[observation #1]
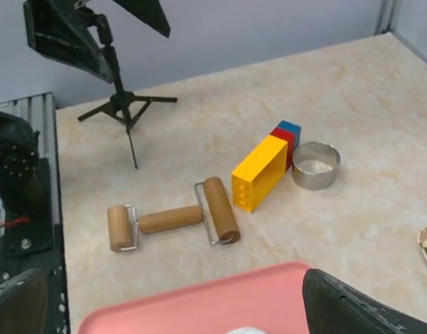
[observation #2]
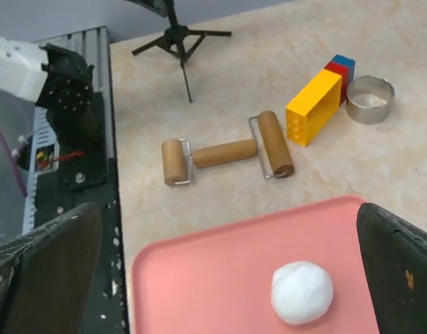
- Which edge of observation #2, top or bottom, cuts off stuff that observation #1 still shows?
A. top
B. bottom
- A. top
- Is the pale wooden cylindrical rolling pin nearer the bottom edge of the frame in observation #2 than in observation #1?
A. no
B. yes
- A. no
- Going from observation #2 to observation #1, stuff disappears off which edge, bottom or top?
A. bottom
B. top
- A. bottom
